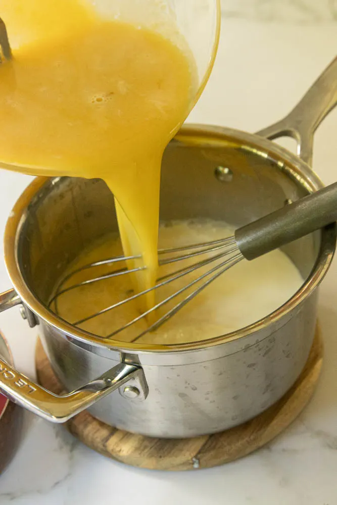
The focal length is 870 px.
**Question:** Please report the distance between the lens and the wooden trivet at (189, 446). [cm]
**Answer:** 63.8 centimeters

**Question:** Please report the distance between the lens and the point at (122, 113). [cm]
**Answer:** 58.1 centimeters

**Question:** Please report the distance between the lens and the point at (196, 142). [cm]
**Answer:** 72.4 centimeters

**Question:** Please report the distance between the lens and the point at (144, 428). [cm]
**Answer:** 62.3 centimeters

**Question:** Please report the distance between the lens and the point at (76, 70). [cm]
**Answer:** 59.5 centimeters

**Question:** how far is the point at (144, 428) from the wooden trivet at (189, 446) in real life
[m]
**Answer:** 0.039 meters

